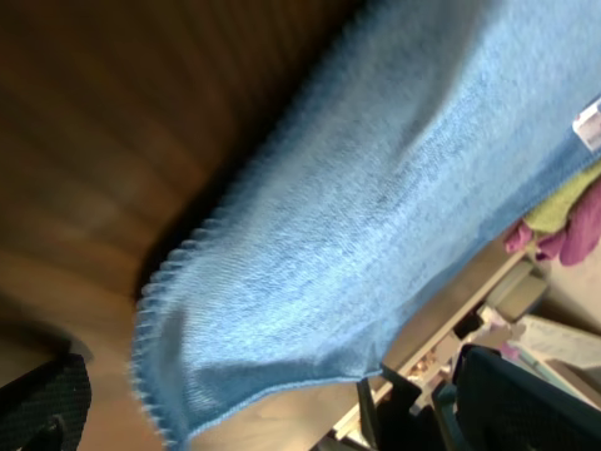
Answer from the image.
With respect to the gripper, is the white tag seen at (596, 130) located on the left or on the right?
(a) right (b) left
a
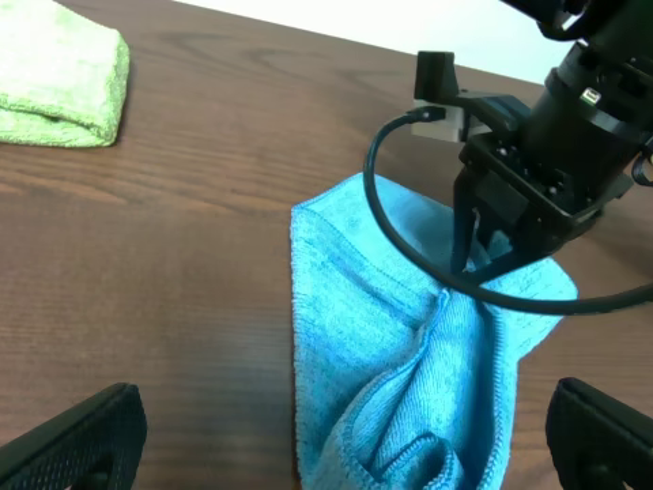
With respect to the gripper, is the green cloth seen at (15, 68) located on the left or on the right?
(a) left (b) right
a
